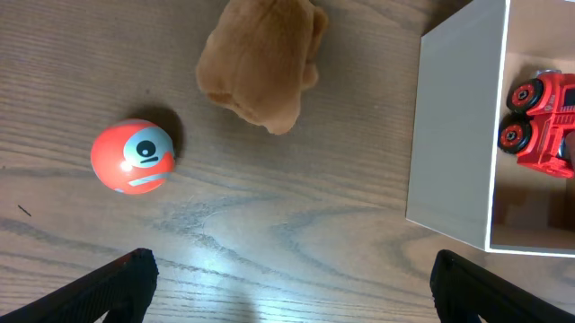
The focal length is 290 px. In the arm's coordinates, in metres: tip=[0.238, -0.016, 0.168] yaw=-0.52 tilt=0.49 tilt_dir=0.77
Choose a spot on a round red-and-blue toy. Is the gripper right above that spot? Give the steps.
Round red-and-blue toy: at (132, 156)
Going straight down, the gripper lands at: (261, 198)
Offset right in the image ≈ -0.095 m
Offset up in the image ≈ 0.037 m
Image right, in the arm's axes = (cos(yaw), sin(yaw)) = (cos(-0.52), sin(-0.52)) = (0.868, -0.497)
Image up, in the arm's axes = (-sin(yaw), cos(yaw)) = (0.497, 0.868)
Move = offset right × image right + offset up × image up = -0.095 × (0.868, -0.497) + 0.037 × (0.497, 0.868) = (-0.064, 0.079) m
New position = tip + move = (0.238, -0.016) + (-0.064, 0.079) = (0.174, 0.063) m
Distance to move = √((-0.064)² + 0.079²) = 0.102 m
Lined up (within 0.02 m)? 0.102 ≥ 0.02, so no
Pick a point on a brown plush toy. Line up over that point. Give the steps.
Brown plush toy: at (256, 70)
Going straight down, the gripper lands at: (261, 198)
Offset right in the image ≈ -0.009 m
Offset up in the image ≈ 0.098 m
Image right, in the arm's axes = (cos(yaw), sin(yaw)) = (cos(-0.52), sin(-0.52)) = (0.868, -0.497)
Image up, in the arm's axes = (-sin(yaw), cos(yaw)) = (0.497, 0.868)
Move = offset right × image right + offset up × image up = -0.009 × (0.868, -0.497) + 0.098 × (0.497, 0.868) = (0.041, 0.090) m
New position = tip + move = (0.238, -0.016) + (0.041, 0.090) = (0.279, 0.074) m
Distance to move = √(0.041² + 0.090²) = 0.099 m
Lined up before moving (within 0.02 m)? 0.099 ≥ 0.02, so no
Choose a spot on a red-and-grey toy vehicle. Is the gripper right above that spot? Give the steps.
Red-and-grey toy vehicle: at (535, 128)
Going straight down, the gripper lands at: (261, 198)
Offset right in the image ≈ 0.251 m
Offset up in the image ≈ 0.069 m
Image right, in the arm's axes = (cos(yaw), sin(yaw)) = (cos(-0.52), sin(-0.52)) = (0.868, -0.497)
Image up, in the arm's axes = (-sin(yaw), cos(yaw)) = (0.497, 0.868)
Move = offset right × image right + offset up × image up = 0.251 × (0.868, -0.497) + 0.069 × (0.497, 0.868) = (0.252, -0.065) m
New position = tip + move = (0.238, -0.016) + (0.252, -0.065) = (0.490, -0.081) m
Distance to move = √(0.252² + (-0.065)²) = 0.260 m
Lined up (within 0.02 m)? 0.260 ≥ 0.02, so no
